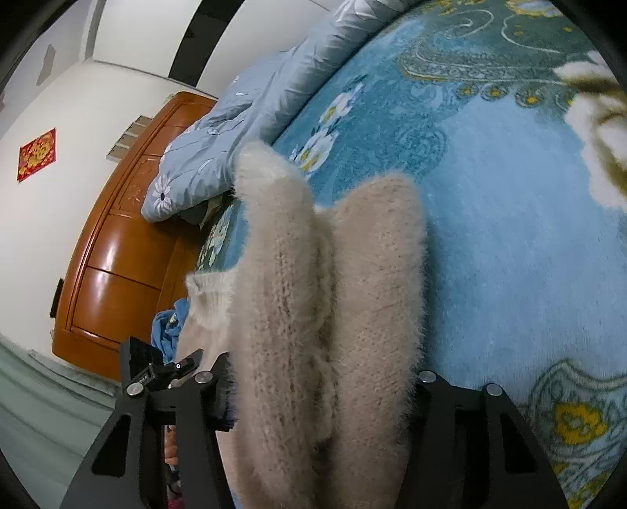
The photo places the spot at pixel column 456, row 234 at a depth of 10 centimeters.
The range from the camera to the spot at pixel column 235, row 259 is 46 centimeters.
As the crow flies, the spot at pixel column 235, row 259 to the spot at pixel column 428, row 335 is 42 centimeters.
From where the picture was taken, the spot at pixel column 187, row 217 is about 89 centimeters away.
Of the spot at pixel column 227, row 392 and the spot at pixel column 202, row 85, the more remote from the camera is the spot at pixel column 202, row 85.
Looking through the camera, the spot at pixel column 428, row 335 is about 10 centimeters away.
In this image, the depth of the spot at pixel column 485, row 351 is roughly 7 centimeters.
